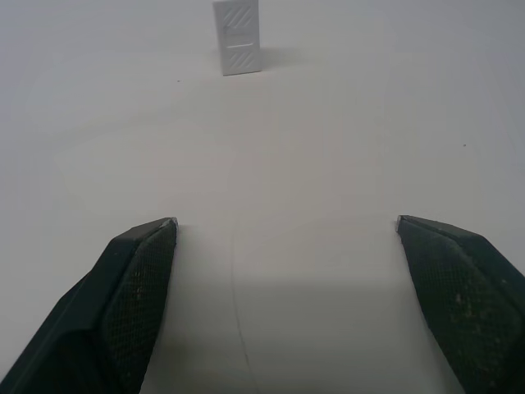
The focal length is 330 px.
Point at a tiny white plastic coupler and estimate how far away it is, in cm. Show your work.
Location: (236, 37)
Endpoints: (218, 38), (258, 35)
Size in the image = √((258 − 218)² + (38 − 35)²) = 40 px
Physical size ≈ 1.9 cm
Distance from the camera = focal length × physical size ÷ size in the image = 330 × 1.9 ÷ 40 = 15.7 cm
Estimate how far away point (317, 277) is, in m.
0.092
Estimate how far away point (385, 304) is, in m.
0.088
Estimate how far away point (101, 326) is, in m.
0.057
